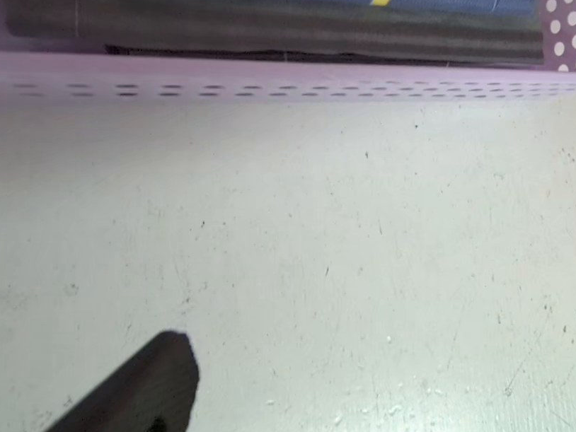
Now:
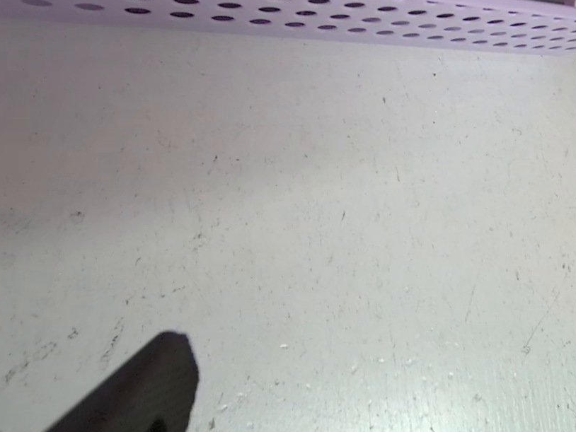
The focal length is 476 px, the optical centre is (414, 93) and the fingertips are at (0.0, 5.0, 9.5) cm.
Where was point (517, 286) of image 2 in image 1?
[499, 329]
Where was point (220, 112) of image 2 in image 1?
[207, 180]
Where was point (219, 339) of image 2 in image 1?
[207, 398]
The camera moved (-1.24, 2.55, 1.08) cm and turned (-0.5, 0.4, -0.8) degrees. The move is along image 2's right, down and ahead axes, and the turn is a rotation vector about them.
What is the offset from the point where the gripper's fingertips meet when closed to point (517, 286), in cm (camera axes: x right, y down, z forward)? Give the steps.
Same point in image 1: (499, 329)
Lens distortion: small, but non-square pixels can throw off triangulation
Estimated depth ≈ 26.8 cm
Right of the camera ≈ 5.8 cm
Down from the camera ≈ 10.2 cm
Offset = (right, down, depth) − fingertips = (5.8, 10.2, 26.8) − (0.0, 5.0, 9.5) = (5.8, 5.2, 17.3) cm
Between the fingers? no
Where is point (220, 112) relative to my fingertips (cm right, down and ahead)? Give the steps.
Same point in image 1: (207, 180)
Lens distortion: small, but non-square pixels can throw off triangulation
Estimated depth ≈ 20.5 cm
Right of the camera = (x − centre x) × depth ÷ focal length = (220 − 414) × 20.5 ÷ 476 = -8.4 cm
Down from the camera = (y − centre y) × depth ÷ focal length = (112 − 93) × 20.5 ÷ 476 = 0.8 cm
Offset = (right, down, depth) − fingertips = (-8.4, 0.8, 20.5) − (0.0, 5.0, 9.5) = (-8.4, -4.2, 11.0) cm
Between the fingers? no
